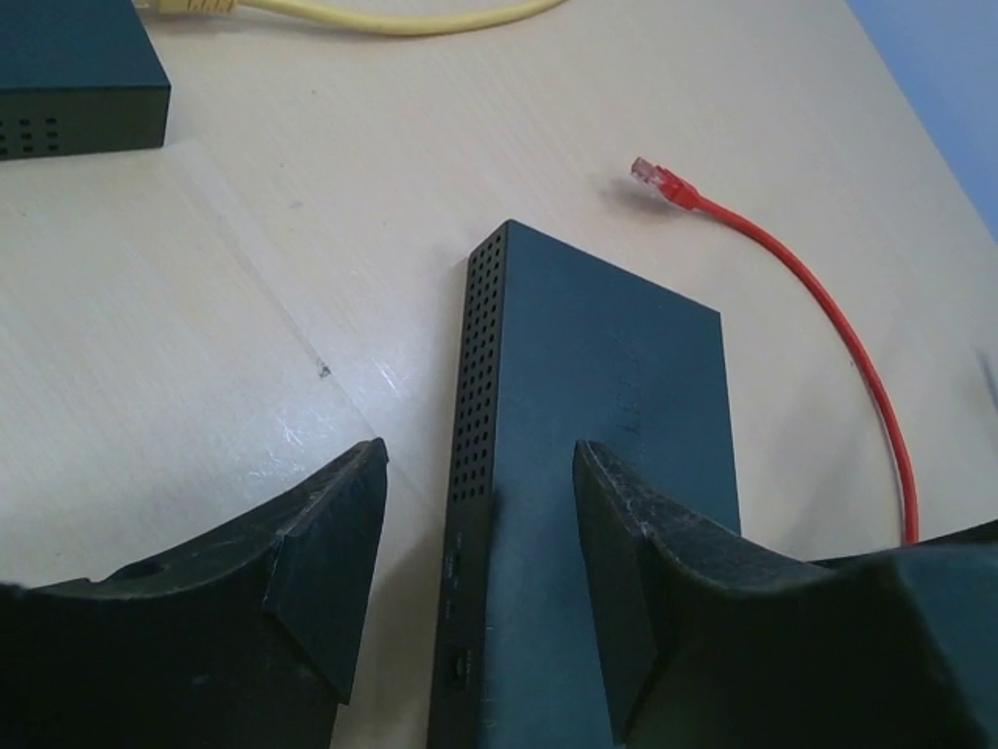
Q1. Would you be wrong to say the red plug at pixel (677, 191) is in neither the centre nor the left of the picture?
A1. no

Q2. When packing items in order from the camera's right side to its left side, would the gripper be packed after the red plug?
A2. yes

